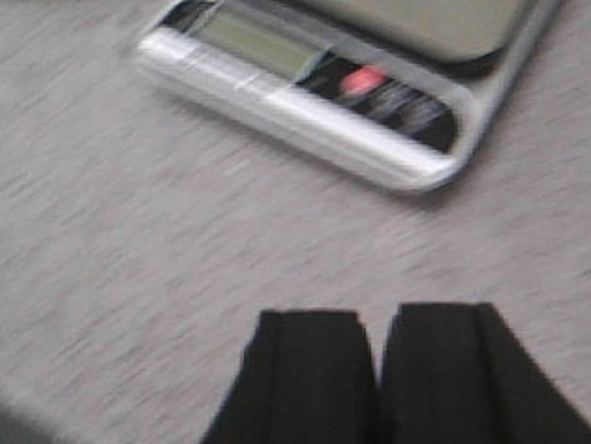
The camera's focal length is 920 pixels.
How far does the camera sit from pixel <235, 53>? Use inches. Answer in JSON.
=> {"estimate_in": 15.3}
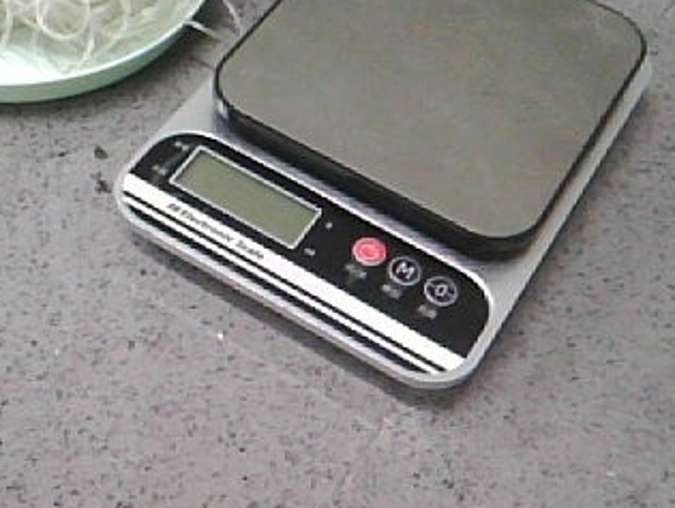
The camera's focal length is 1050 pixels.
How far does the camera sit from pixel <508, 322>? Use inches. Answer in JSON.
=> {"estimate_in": 15.8}
